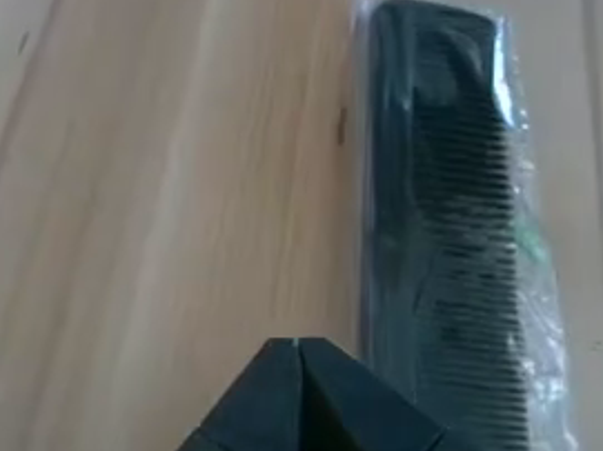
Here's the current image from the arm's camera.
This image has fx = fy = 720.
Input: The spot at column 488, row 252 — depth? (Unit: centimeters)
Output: The camera is separated from the spot at column 488, row 252 by 14.0 cm.
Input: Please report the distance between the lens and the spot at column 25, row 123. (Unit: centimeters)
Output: The z-distance from the camera to the spot at column 25, row 123 is 14.2 cm.
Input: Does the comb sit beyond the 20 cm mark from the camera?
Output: no
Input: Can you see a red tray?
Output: no
